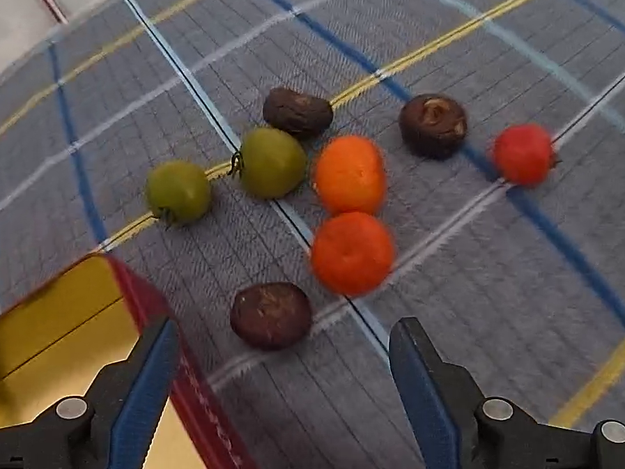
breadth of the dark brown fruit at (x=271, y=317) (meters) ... 0.036
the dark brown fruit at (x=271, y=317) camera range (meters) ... 0.181
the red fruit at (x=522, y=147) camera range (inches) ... 7.5
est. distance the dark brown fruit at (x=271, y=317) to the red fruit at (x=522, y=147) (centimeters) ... 14.8
